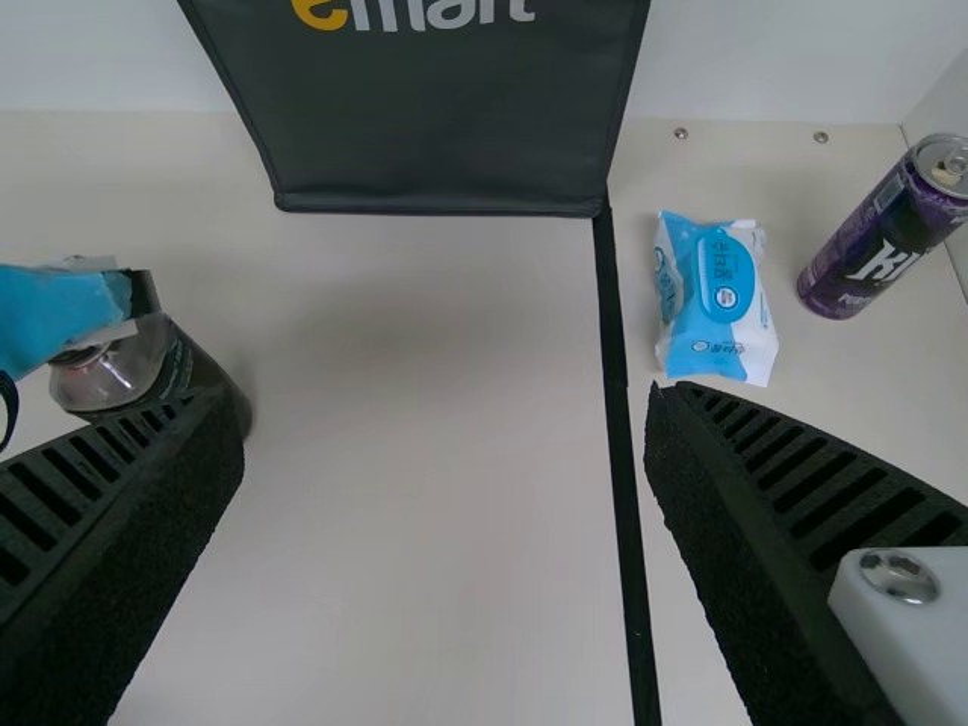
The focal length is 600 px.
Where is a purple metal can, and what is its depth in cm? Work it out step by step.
Pixel: (915, 207)
Opposite edges: (866, 198), (918, 259)
Span in the image = sqrt((918 - 866)**2 + (259 - 198)**2) = 80 px
Physical span ~ 5.5 cm
Depth = focal length * physical span / span in the image = 600 * 5.5 / 80 = 41.2 cm
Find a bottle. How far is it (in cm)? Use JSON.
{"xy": [148, 366], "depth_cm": 32.0}
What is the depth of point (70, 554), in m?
0.071
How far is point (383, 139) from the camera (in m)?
0.463
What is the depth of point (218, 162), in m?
0.557
